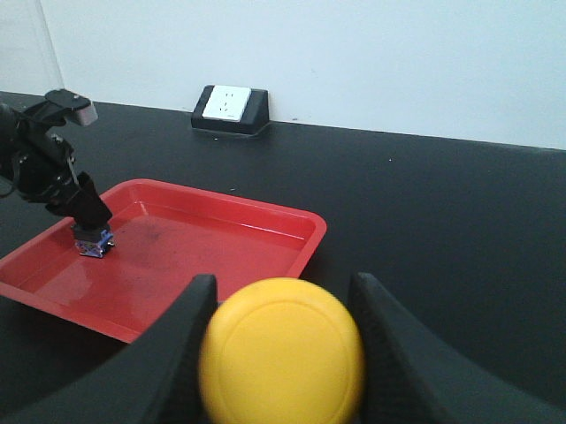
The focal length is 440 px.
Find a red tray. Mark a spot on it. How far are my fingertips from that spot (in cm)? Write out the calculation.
Where the fingertips would meet: pixel (281, 306), depth ~ 12.0 cm
Red tray: pixel (178, 233), depth ~ 59.9 cm
Ahead = object depth - fingertip depth = 59.9 - 12.0 = 47.9 cm
Right of the fingertips ~ -14.1 cm
Down from the fingertips ~ 1.9 cm
Straight-line distance = sqrt(ahead**2 + right**2 + down**2) = sqrt(47.9**2 + (-14.1)**2 + 1.9**2) = 50.0 cm
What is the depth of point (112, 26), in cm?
100.2
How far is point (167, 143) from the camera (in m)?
0.88
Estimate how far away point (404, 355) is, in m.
0.08
